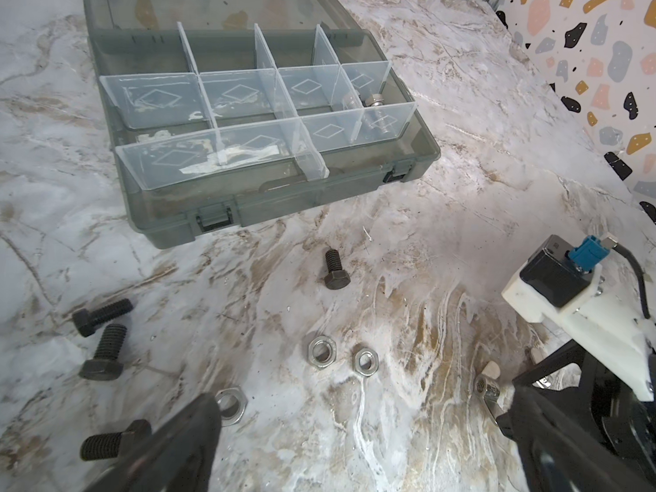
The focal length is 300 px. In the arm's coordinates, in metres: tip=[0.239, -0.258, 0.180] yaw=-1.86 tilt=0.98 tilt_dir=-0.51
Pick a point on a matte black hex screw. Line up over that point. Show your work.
Matte black hex screw: pixel (338, 280)
Spot straight below the gripper: (303, 404)
Gap right in the image ≈ 0.020 m
Gap up in the image ≈ 0.094 m
Image right, in the arm's axes = (cos(yaw), sin(yaw)) = (cos(-1.86), sin(-1.86)) = (-0.285, -0.958)
Image up, in the arm's axes = (-sin(yaw), cos(yaw)) = (0.958, -0.285)
Move = gap right * image right + gap up * image up = 0.020 * (-0.285, -0.958) + 0.094 * (0.958, -0.285) = (0.084, -0.046) m
New position = tip + move = (0.239, -0.258) + (0.084, -0.046) = (0.323, -0.304) m
Distance to move = sqrt(0.084^2 + (-0.046)^2) = 0.096 m
Lined up before moving (within 0.02 m)? 0.096 >= 0.02, so no
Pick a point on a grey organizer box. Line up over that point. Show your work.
Grey organizer box: pixel (247, 138)
Spot straight below the gripper: (303, 404)
Gap right in the image ≈ -0.075 m
Gap up in the image ≈ 0.204 m
Image right, in the arm's axes = (cos(yaw), sin(yaw)) = (cos(-1.86), sin(-1.86)) = (-0.285, -0.958)
Image up, in the arm's axes = (-sin(yaw), cos(yaw)) = (0.958, -0.285)
Move = gap right * image right + gap up * image up = -0.075 * (-0.285, -0.958) + 0.204 * (0.958, -0.285) = (0.217, 0.014) m
New position = tip + move = (0.239, -0.258) + (0.217, 0.014) = (0.456, -0.244) m
Distance to move = sqrt(0.217^2 + 0.014^2) = 0.217 m
Lined up before moving (within 0.02 m)? 0.217 >= 0.02, so no
